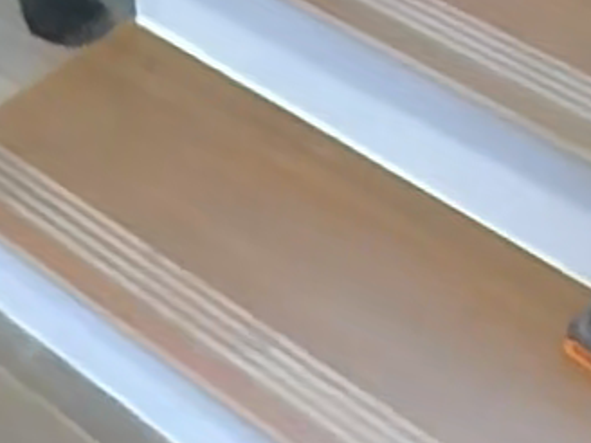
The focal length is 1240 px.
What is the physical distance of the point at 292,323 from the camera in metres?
1.093

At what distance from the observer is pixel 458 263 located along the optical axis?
1.120 metres

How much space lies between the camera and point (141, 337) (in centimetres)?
107.5

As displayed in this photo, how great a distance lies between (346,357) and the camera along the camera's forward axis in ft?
3.490

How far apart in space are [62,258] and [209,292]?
0.132 m

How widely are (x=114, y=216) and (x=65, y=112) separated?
0.145 m

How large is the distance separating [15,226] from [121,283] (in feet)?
0.410

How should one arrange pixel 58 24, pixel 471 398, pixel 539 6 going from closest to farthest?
pixel 471 398
pixel 539 6
pixel 58 24

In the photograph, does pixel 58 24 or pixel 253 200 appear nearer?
pixel 253 200

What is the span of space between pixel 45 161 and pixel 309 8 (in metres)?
0.297

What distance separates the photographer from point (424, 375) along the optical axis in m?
1.046

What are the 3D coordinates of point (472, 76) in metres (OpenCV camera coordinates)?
(0.146, -0.120, 1.011)

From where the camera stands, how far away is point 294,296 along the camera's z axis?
1.107 metres

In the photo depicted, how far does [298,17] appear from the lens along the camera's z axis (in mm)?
1134

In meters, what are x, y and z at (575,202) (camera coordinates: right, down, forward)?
(0.236, -0.016, 1.029)

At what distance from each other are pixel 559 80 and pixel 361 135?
23.6 cm

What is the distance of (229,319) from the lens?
1.091 metres

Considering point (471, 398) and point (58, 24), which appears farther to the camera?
point (58, 24)

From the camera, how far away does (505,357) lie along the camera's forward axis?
104.5cm

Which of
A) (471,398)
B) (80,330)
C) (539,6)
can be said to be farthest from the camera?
(80,330)

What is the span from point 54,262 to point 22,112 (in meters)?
0.204

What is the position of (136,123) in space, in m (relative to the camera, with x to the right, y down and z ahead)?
(-0.155, -0.097, 1.249)
